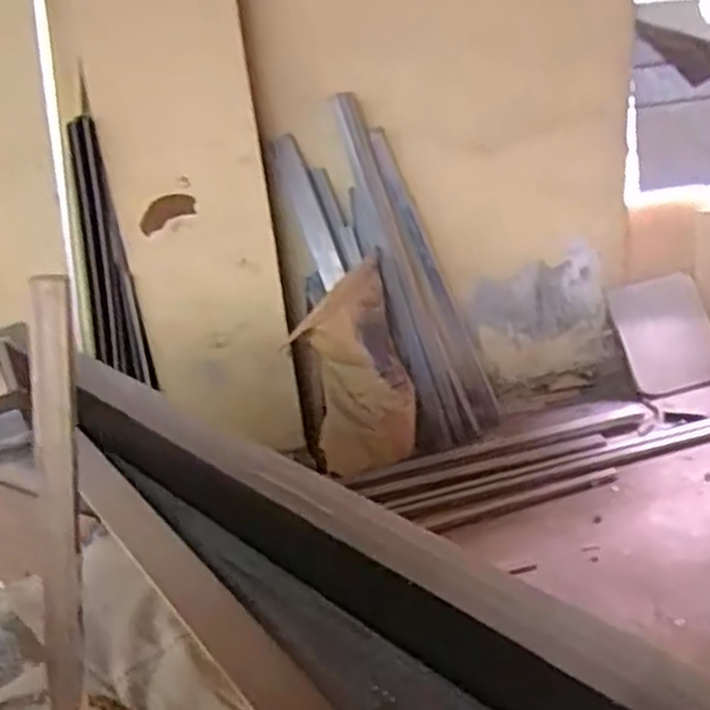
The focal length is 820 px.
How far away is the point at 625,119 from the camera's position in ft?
8.637

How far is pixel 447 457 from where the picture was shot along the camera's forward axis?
259.9 cm

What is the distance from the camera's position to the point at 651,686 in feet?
1.897

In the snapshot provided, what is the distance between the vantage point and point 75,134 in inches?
92.75

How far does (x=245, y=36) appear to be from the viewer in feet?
8.057

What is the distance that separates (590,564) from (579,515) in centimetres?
22.3

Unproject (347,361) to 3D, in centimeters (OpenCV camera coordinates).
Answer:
(-1.9, 3.2, 246.8)

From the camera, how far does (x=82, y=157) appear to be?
242.2 centimetres

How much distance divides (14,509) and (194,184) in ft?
4.862

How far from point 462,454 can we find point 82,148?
1.450m

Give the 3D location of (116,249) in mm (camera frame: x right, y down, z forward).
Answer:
(-707, -301, 2507)

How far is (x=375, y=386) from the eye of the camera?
2.485m

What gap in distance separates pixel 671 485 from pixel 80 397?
6.004 feet

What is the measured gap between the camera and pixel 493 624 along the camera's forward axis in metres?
0.674

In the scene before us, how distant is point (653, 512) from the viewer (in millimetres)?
2280

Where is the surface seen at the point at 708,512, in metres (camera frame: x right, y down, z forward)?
(1.001, 0.453, 2.244)

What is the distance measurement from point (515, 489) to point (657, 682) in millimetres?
1889
